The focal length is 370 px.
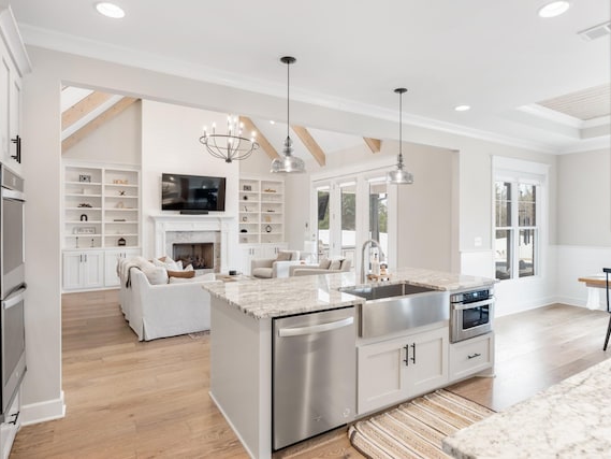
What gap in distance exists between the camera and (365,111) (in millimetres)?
4204

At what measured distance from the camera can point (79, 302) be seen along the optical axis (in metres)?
6.41

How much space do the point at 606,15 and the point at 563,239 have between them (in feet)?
16.5

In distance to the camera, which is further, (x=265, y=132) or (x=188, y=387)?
(x=265, y=132)

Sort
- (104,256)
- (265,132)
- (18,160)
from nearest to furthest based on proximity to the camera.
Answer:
(18,160)
(104,256)
(265,132)

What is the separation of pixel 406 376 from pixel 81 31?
134 inches

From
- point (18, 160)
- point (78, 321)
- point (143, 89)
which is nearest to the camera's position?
point (18, 160)

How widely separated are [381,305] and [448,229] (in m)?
3.48

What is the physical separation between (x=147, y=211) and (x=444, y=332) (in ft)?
23.1

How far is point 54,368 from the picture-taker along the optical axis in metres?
2.64

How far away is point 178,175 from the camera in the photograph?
8282 mm

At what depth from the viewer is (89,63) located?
2789 mm

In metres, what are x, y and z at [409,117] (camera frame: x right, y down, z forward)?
(1.30, -1.40, 4.56)

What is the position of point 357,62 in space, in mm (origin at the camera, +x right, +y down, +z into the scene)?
(441, -1422, 3124)

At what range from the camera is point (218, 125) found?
9225 millimetres

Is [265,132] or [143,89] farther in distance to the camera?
[265,132]

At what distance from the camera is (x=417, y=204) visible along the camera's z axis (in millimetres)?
6087

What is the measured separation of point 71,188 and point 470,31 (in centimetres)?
806

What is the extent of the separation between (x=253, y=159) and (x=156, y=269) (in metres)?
6.08

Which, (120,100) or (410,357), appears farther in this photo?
(120,100)

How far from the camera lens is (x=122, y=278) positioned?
5388 millimetres

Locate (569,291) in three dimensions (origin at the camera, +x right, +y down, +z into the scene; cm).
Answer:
(460, 108, 630)

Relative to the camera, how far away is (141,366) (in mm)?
3615
